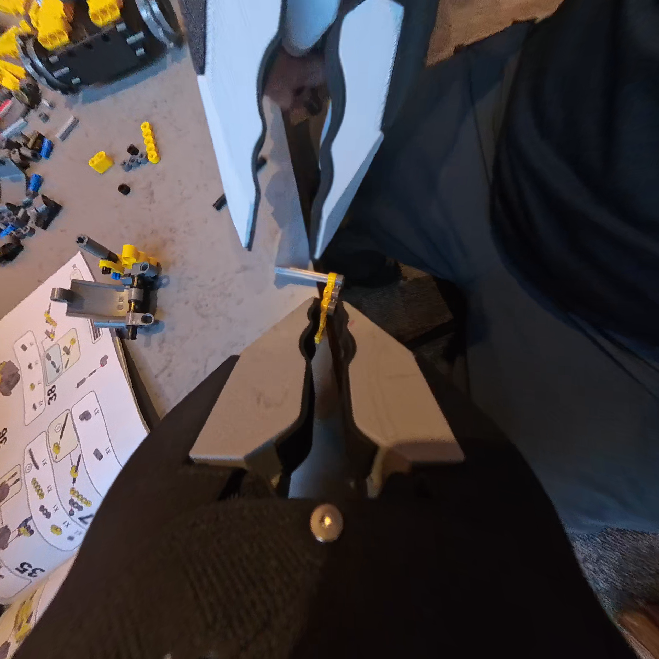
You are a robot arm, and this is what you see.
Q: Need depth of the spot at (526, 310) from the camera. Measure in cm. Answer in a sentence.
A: The camera is separated from the spot at (526, 310) by 24.9 cm.
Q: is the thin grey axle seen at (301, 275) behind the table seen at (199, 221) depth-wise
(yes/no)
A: No
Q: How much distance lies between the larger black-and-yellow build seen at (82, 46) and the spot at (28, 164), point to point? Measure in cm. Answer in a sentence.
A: distance from the larger black-and-yellow build seen at (82, 46) to the spot at (28, 164) is roughly 11.0 cm
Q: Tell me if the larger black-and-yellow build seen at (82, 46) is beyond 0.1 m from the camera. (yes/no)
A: Yes
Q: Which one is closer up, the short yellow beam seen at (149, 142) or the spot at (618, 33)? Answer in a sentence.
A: Weighing the short yellow beam seen at (149, 142) against the spot at (618, 33) for camera distance, the nearer is the spot at (618, 33).
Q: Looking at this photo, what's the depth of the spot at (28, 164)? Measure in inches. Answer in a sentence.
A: The spot at (28, 164) sits 9.7 in from the camera.
